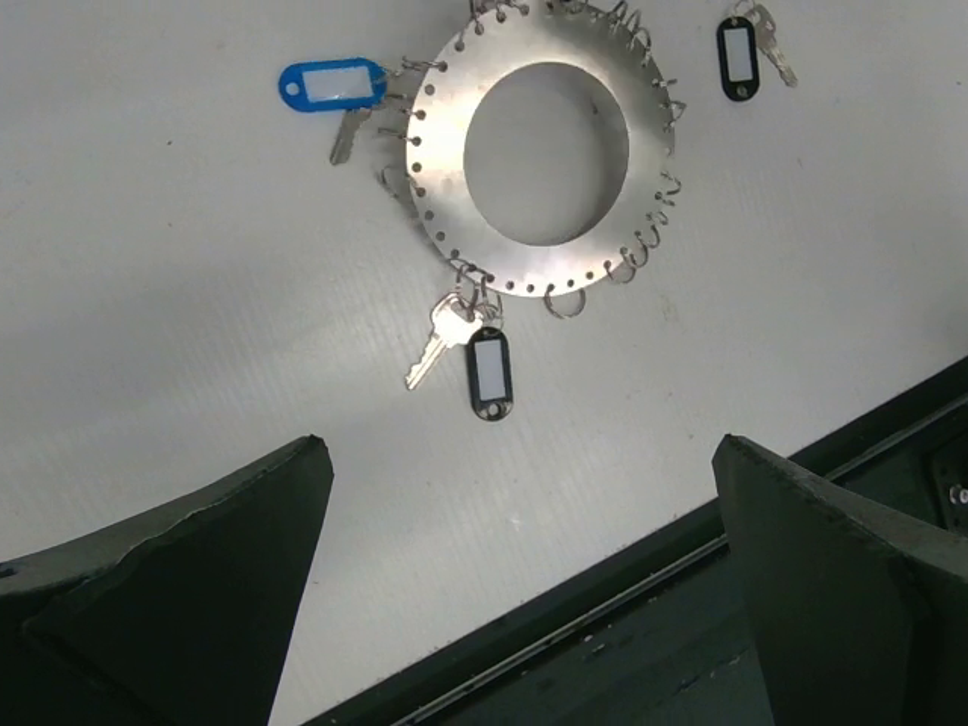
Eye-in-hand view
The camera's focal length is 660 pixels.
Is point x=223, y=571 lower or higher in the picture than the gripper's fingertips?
Lower

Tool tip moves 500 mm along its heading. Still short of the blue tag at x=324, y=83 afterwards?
No

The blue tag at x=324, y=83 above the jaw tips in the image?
Yes

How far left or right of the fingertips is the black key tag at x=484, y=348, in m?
Left: 0.023 m

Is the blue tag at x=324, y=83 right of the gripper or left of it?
Left

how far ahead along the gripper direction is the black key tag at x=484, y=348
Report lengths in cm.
Approximately 14.3 cm

